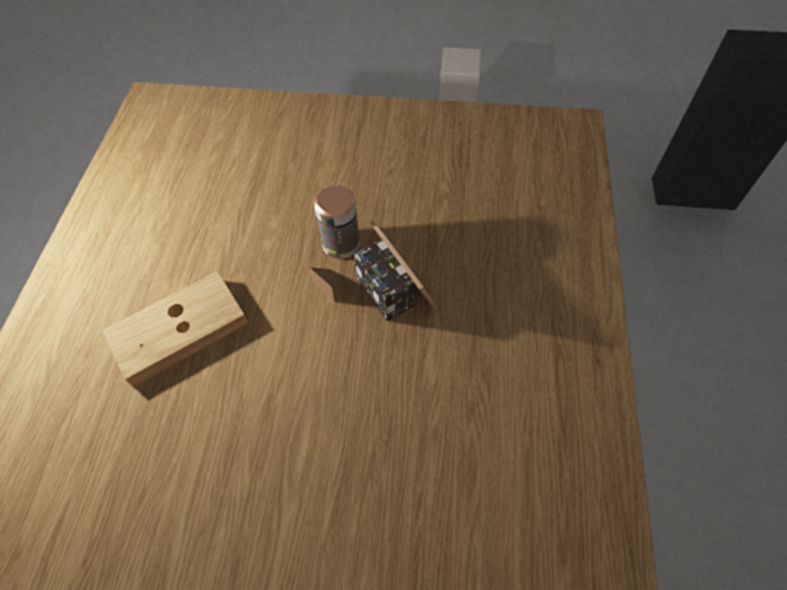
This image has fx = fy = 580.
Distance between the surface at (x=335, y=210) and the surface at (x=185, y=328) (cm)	30.8
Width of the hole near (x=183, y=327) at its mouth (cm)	2.2
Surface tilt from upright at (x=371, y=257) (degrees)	90
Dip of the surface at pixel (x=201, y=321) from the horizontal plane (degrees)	0
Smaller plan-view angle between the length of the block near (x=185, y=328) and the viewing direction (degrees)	58
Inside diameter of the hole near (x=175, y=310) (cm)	2.7
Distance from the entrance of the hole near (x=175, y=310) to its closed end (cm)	1.7
